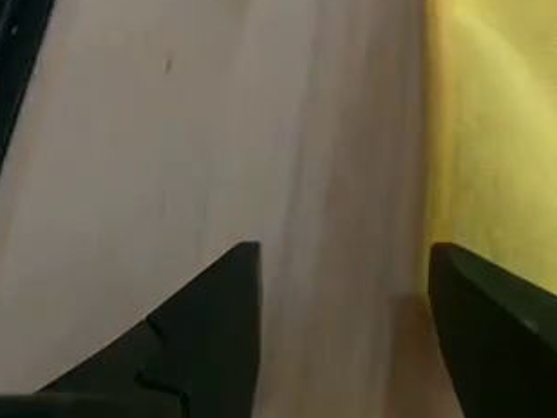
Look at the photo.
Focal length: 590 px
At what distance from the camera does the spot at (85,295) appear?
5.3 in
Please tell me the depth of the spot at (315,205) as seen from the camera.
5.3 in
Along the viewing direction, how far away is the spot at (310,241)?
5.3 in
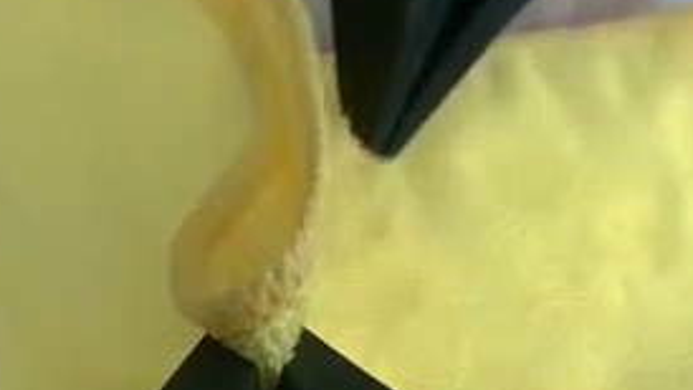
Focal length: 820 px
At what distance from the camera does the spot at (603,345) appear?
10.4 in
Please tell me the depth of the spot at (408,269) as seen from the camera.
9.9 in
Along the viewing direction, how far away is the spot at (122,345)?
6.4 in
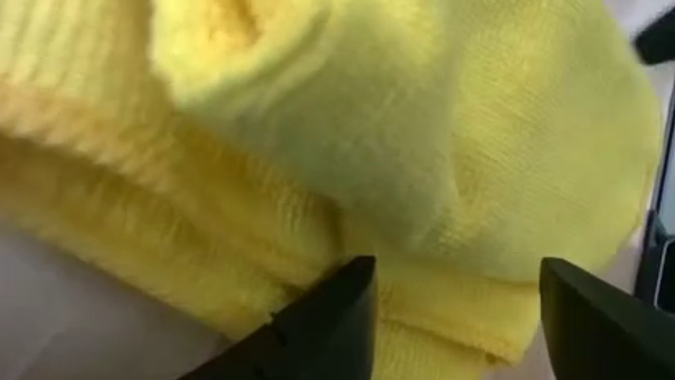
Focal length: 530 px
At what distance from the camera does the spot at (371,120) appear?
3.0 in
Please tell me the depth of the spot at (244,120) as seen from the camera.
2.8 in
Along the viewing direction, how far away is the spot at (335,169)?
3.2 in
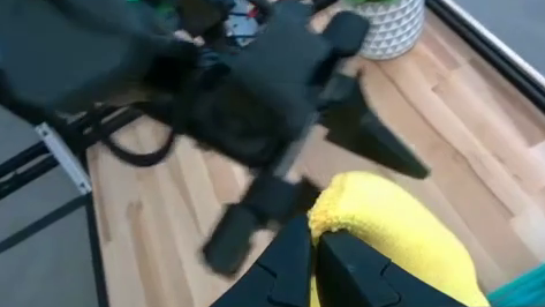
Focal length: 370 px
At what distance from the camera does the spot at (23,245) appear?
73.0 in
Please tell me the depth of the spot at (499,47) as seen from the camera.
23.0 in
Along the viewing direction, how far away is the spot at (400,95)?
24.4 in
